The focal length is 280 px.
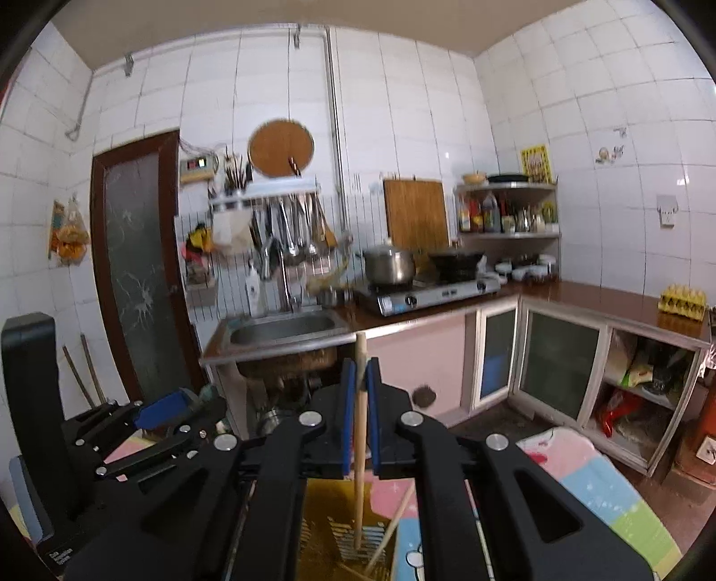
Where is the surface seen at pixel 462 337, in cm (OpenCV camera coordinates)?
(51.0, 21.5, 128.1)

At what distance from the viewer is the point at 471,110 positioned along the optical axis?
171.3 centimetres

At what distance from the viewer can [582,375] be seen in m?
0.943

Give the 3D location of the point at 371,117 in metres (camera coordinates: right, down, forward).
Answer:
(0.078, -1.104, 1.474)

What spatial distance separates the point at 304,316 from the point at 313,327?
7.08 inches

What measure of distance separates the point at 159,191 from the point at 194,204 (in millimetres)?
248

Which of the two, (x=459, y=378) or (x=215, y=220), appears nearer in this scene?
(x=215, y=220)

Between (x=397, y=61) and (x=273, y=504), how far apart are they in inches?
88.57

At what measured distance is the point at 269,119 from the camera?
1284mm

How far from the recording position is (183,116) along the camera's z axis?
110.2cm

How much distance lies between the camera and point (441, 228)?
5.627ft

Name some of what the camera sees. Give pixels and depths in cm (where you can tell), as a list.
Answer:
- yellow holder (327, 505)
- upright wooden stick (359, 429): 11.2 cm

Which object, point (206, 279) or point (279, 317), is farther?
point (279, 317)

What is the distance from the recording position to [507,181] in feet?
4.862

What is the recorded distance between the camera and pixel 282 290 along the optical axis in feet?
4.728

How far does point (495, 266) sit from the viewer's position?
182.9cm

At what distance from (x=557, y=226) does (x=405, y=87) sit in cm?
141.2

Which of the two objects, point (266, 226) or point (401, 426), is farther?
point (266, 226)
